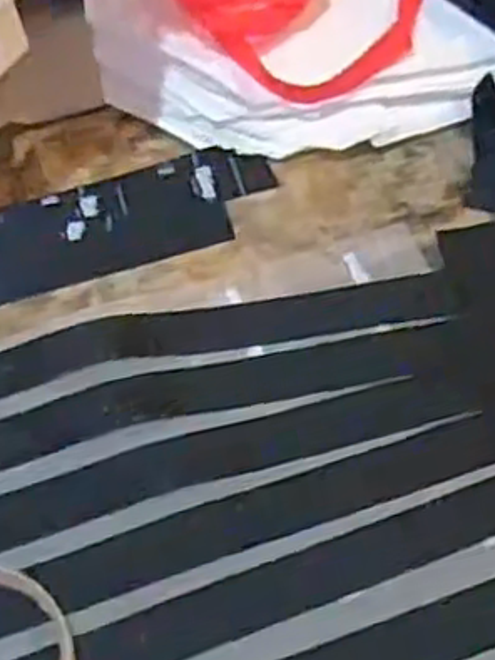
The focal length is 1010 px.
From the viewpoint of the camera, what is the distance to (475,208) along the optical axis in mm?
519

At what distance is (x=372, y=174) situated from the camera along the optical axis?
53.2 cm

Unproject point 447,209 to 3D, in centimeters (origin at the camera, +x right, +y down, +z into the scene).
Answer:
(10.4, -6.3, 52.1)

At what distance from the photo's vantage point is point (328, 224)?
518 mm

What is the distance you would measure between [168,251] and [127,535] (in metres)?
0.15

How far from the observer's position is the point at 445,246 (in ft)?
1.68

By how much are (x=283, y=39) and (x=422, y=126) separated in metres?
0.09

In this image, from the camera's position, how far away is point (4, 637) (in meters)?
0.42

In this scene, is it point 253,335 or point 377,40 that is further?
point 377,40

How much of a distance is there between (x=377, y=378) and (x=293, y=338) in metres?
0.04

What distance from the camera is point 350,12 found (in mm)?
556

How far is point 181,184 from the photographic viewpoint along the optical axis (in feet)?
1.75

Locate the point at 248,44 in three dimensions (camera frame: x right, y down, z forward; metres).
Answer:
(0.001, -0.150, 0.525)

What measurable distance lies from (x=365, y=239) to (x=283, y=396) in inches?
3.87

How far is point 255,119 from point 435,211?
0.11 meters

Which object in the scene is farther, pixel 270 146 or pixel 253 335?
pixel 270 146

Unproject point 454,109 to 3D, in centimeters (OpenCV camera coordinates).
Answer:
(11.2, -12.0, 53.8)

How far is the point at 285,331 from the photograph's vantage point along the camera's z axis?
1.595 feet

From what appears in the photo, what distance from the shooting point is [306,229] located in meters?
0.52

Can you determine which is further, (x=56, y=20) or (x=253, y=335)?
(x=56, y=20)

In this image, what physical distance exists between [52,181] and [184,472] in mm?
179
